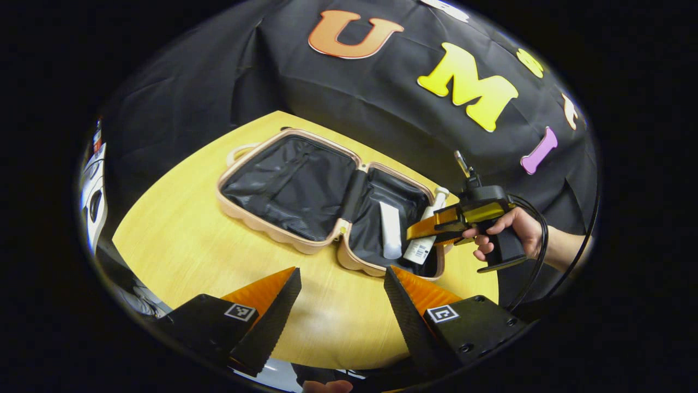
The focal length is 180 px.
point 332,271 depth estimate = 261 mm
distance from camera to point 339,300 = 230 mm
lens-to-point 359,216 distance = 346 mm
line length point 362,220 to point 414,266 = 152 mm
